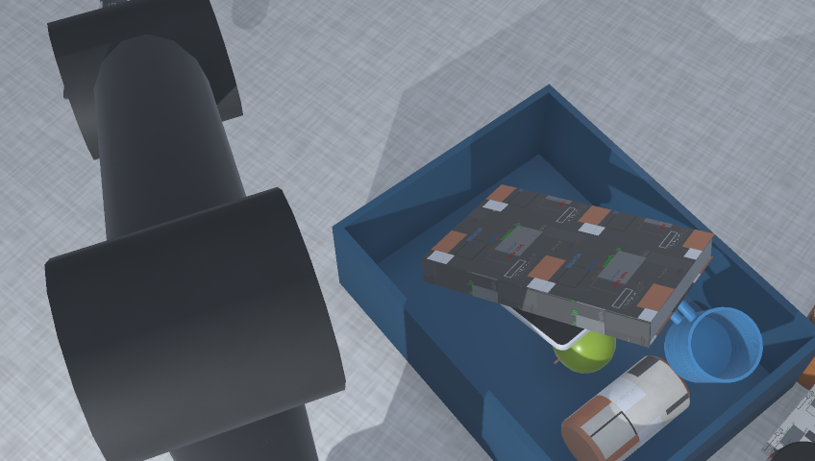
The estimated depth of the can at x=627, y=412 from the camera is 1.069 metres.
Taking depth into account, the mug at x=712, y=345 and point x=469, y=340 are 0.255 metres apart.
As the crow flies, the book at x=572, y=262 to the can at x=627, y=412 is 0.160 metres.
Point x=441, y=358 and point x=623, y=215 sit about 0.236 metres from each other.
Of point x=623, y=215 and point x=786, y=193, the one with the larger depth is point x=786, y=193.
In this image, the depth of the mug at x=712, y=345 is roughly 1.091 metres.
Between point x=688, y=204 and the book at x=572, y=262, the one lying at greater depth is point x=688, y=204.
The camera is separated from point x=362, y=298 by 1.181 metres.
